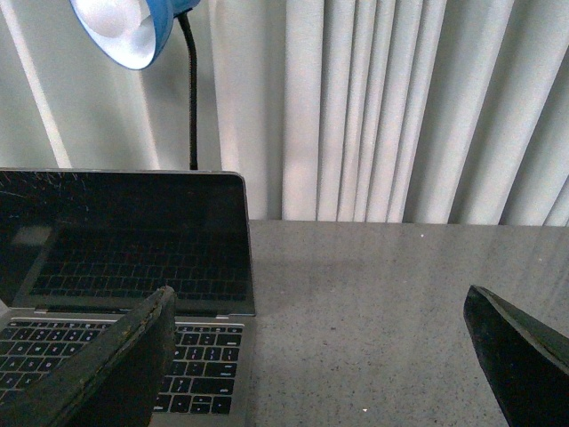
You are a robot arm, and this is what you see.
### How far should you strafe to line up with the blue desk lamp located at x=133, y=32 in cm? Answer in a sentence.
The left/right displacement of the blue desk lamp located at x=133, y=32 relative to the tool tip is 16.4 cm left.

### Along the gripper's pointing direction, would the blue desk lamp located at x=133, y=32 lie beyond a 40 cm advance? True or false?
false

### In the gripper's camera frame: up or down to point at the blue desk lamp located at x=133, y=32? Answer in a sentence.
In the camera picture, the vertical way to aim at the blue desk lamp located at x=133, y=32 is up.

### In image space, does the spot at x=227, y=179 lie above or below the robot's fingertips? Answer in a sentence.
The spot at x=227, y=179 appears above the robot's fingertips in the image.

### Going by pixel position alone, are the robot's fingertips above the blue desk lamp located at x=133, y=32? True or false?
False.

